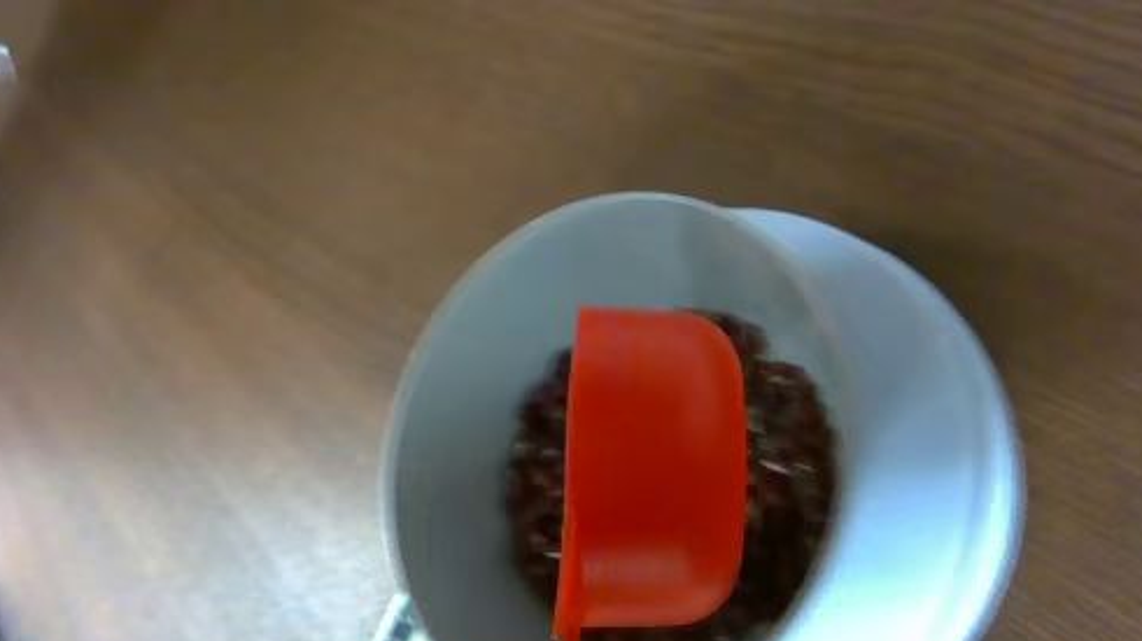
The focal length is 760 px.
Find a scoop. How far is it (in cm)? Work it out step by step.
Location: (656, 423)
Endpoints: (564, 492), (743, 504)
Size in pixels = sqrt((743 - 564)^2 + (504 - 492)^2) = 179 px
Physical size: about 2.5 cm
Distance = focal length * physical size / size in pixels = 760 * 2.5 / 179 = 10.6 cm
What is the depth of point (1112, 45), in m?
0.203
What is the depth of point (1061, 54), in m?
0.210
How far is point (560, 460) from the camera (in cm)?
20.7
